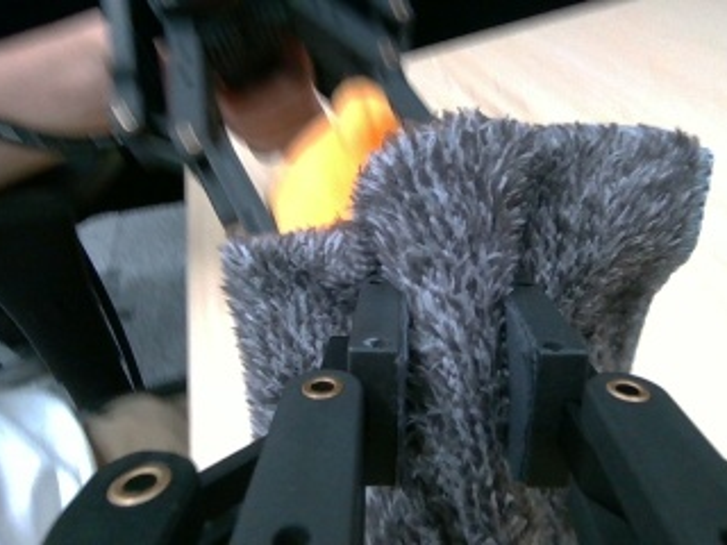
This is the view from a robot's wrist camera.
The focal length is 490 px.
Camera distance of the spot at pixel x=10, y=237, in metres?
0.401 metres
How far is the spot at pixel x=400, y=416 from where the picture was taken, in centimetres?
7.5 centimetres
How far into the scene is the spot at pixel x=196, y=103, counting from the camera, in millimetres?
160 millimetres
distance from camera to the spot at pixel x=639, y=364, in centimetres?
21.9 centimetres
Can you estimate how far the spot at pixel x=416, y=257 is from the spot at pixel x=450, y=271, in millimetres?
6 millimetres
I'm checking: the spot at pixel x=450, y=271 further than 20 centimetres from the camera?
no
